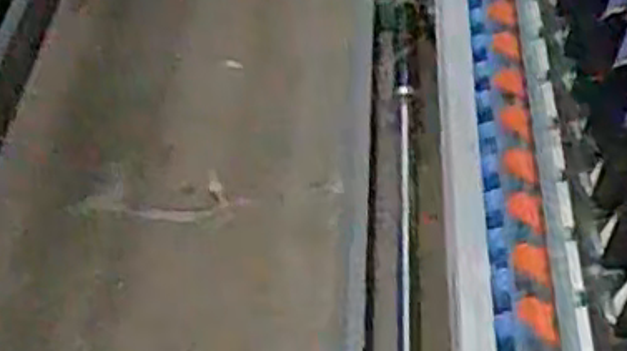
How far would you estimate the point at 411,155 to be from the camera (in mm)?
1870

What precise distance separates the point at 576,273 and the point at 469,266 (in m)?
1.07

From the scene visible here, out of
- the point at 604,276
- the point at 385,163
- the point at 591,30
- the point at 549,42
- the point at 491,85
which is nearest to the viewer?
the point at 604,276

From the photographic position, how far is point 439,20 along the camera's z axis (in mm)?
2069

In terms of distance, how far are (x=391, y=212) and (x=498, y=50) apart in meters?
0.69

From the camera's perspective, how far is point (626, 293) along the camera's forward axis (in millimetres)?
781

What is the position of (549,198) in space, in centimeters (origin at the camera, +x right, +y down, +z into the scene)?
(23.9, 2.4, 96.3)

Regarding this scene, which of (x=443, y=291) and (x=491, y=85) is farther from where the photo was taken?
(x=443, y=291)

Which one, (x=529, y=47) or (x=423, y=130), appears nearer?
(x=529, y=47)

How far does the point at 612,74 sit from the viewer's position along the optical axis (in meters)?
0.88

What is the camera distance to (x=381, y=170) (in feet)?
6.00

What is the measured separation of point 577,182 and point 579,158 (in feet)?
0.07

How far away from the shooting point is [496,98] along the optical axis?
1302 millimetres

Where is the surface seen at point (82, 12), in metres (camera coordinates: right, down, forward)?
(-0.400, -0.282, 1.606)

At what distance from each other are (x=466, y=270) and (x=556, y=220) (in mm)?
940

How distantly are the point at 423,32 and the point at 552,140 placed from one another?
1382mm

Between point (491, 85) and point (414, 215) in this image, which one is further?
point (414, 215)

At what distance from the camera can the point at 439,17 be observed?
212.3 cm

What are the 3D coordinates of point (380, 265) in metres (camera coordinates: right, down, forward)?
(0.134, 0.182, 1.907)

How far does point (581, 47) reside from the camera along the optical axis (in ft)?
3.20

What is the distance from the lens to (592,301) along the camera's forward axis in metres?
0.80

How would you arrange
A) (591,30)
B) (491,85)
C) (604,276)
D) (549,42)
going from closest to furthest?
(604,276)
(591,30)
(549,42)
(491,85)

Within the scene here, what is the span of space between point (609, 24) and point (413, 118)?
0.95 meters
